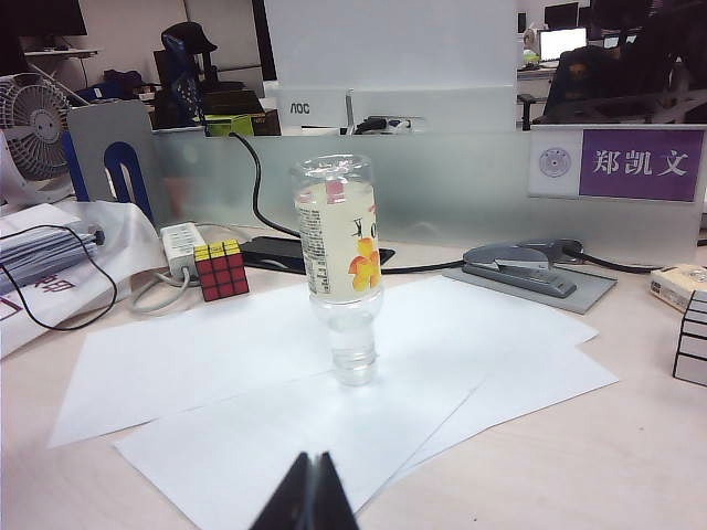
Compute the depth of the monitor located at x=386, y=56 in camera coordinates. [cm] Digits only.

84.6

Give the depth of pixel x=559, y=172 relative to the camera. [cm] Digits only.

62.1

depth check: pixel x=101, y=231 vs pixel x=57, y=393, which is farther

pixel x=101, y=231

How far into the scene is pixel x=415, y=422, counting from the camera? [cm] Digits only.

40.3

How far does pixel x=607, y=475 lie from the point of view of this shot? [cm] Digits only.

34.0

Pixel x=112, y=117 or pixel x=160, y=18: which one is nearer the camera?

pixel x=112, y=117

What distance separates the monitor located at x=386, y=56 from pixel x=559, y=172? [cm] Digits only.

38.3

